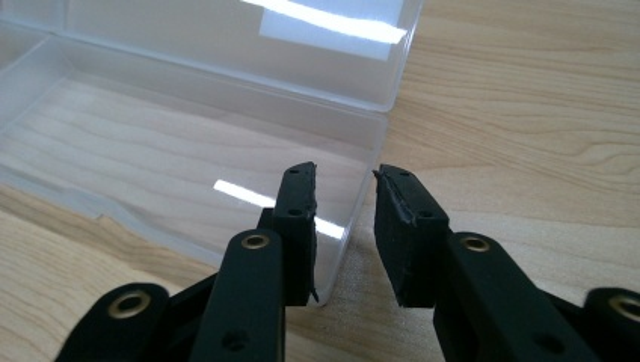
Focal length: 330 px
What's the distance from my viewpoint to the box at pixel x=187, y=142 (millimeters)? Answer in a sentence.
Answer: The distance from the camera to the box at pixel x=187, y=142 is 146 mm.
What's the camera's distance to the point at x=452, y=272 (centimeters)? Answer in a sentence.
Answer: From the viewpoint of this photo, the point at x=452, y=272 is 7 cm away.
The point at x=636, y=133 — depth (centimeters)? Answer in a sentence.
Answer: In this image, the depth of the point at x=636, y=133 is roughly 14 cm.
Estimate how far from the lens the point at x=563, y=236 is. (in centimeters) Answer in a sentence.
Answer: Along the camera's viewing axis, the point at x=563, y=236 is 12 cm out.
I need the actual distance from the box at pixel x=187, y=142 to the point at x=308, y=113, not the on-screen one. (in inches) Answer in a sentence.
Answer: The distance of the box at pixel x=187, y=142 from the point at x=308, y=113 is about 2 in.
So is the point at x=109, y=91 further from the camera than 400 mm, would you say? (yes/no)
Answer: No.
